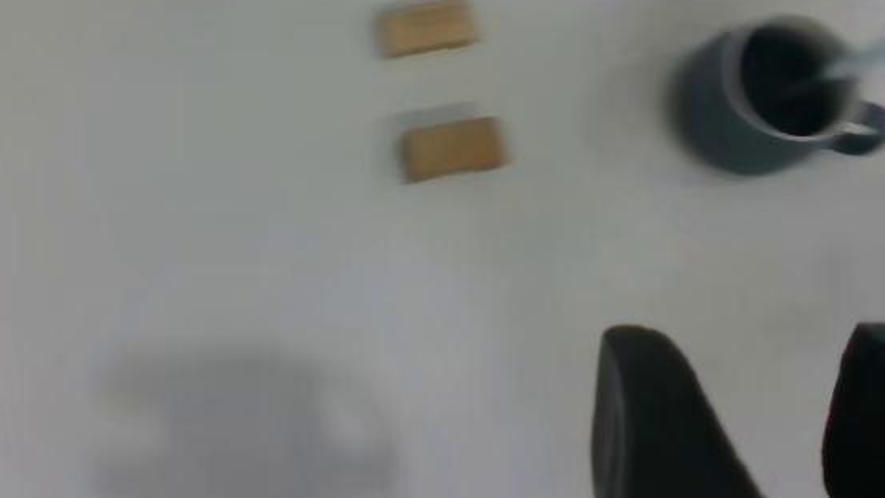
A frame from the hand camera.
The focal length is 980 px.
If the block at column 464, row 145 is dragged toward the cup, which side of the block at column 464, row 145 leads, left or right? Answer: right
To stack the block at column 464, row 145 on top of the cup, which way across the picture must the block at column 464, row 145 be moved, right or left? Answer: right
If the image is split into two equal columns numbered 0 and 1 from the left, which holds the handle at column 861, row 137, column 0 or column 1? Answer: column 1
